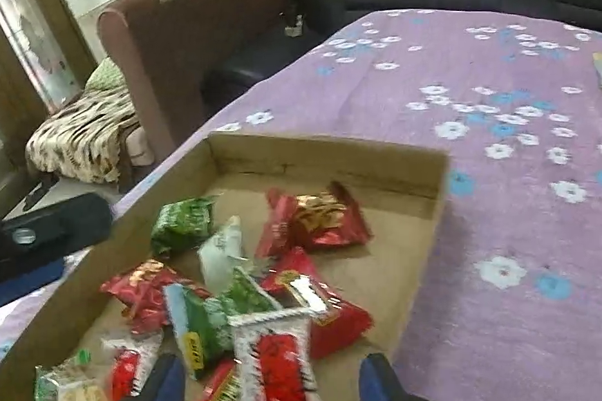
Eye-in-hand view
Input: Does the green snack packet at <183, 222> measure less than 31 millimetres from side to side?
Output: no
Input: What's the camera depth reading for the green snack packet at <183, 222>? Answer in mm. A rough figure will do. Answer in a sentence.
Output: In camera coordinates, the green snack packet at <183, 222> has a depth of 254 millimetres.
